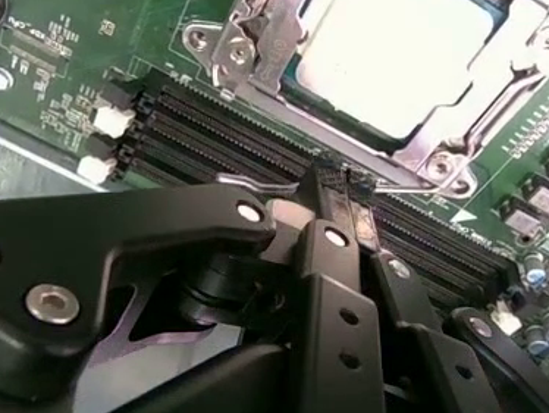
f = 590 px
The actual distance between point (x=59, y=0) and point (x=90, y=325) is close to 13.3 cm.
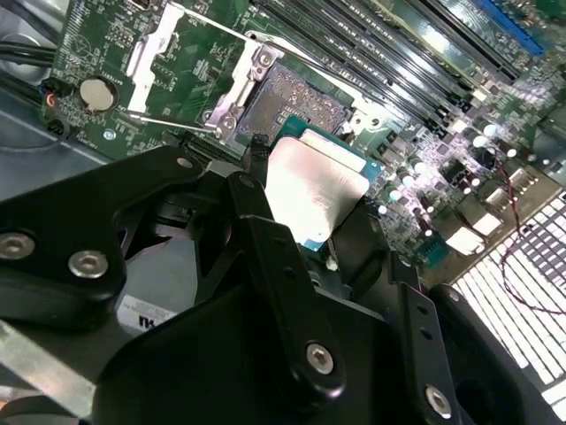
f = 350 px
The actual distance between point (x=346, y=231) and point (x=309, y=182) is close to 2.7 cm.
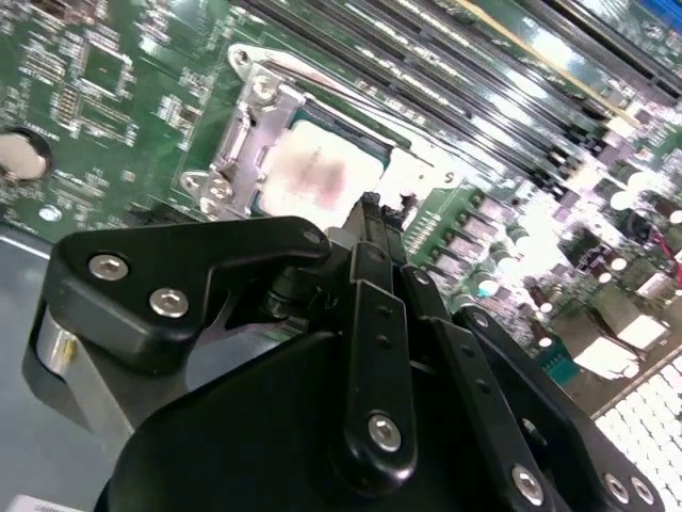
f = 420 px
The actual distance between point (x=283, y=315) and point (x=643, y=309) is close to 16.3 cm.
